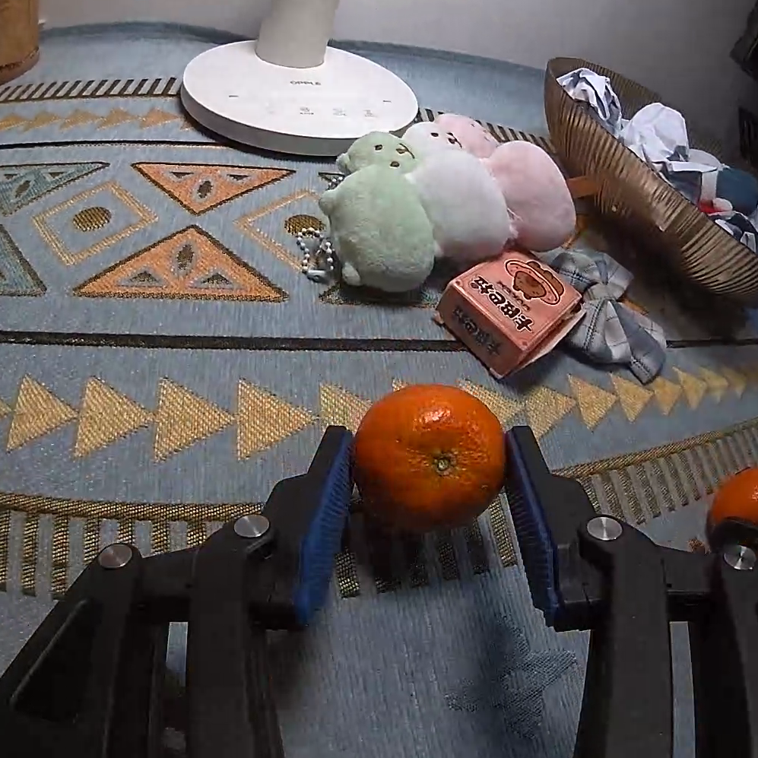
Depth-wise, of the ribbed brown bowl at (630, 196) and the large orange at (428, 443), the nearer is the large orange.
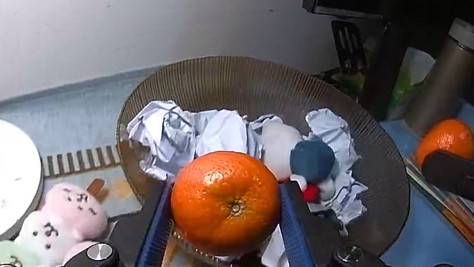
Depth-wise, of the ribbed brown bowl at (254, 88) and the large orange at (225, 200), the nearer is the large orange.
